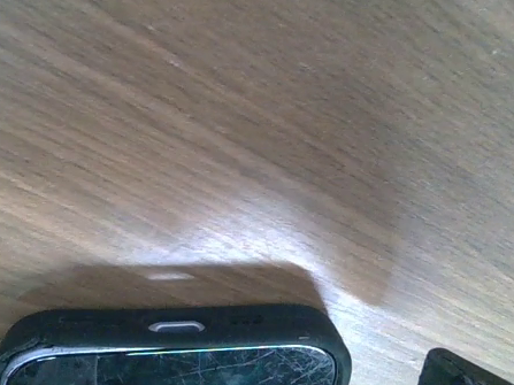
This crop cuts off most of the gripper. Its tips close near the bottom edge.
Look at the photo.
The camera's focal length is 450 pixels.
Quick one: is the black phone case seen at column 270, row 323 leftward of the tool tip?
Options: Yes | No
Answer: No
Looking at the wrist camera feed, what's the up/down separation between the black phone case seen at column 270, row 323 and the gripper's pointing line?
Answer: up: 1.2 cm
